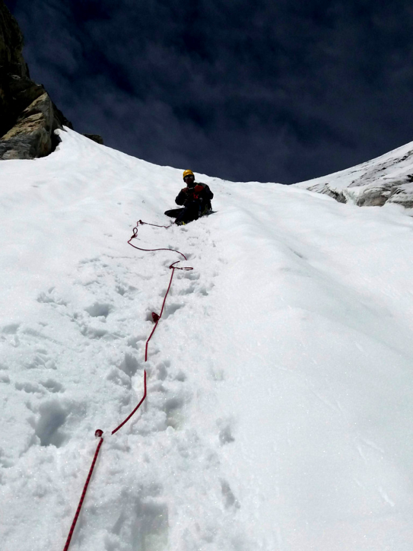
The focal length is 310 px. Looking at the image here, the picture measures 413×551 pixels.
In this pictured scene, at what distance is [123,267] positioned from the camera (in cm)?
299

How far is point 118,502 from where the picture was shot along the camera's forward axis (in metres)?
1.19

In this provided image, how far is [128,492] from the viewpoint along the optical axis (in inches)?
48.3

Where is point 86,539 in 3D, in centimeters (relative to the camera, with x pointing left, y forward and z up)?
(42, 107, -92)

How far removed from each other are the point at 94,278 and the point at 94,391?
46.5 inches

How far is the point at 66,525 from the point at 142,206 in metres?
4.89

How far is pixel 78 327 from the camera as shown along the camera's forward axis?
79.5 inches

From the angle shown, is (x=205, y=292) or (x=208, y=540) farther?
(x=205, y=292)

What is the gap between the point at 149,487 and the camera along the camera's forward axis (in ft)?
4.14

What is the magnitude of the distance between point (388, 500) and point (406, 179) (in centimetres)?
665

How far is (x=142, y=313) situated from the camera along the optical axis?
7.84ft

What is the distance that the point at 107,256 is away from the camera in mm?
3078

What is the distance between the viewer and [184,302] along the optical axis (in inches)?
104

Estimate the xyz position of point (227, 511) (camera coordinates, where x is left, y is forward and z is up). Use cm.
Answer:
(-8, 121, -94)

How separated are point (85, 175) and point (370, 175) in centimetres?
771

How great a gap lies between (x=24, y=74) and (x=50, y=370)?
14029 millimetres

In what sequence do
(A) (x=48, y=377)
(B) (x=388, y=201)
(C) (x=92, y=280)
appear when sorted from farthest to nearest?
1. (B) (x=388, y=201)
2. (C) (x=92, y=280)
3. (A) (x=48, y=377)

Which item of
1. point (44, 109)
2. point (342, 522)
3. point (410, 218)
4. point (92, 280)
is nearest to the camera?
point (342, 522)

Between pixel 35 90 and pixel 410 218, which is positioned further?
pixel 35 90

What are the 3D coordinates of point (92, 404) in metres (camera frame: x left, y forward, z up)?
(0.58, 1.55, -0.66)

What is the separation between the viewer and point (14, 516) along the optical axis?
41.2 inches

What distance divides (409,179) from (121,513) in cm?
720
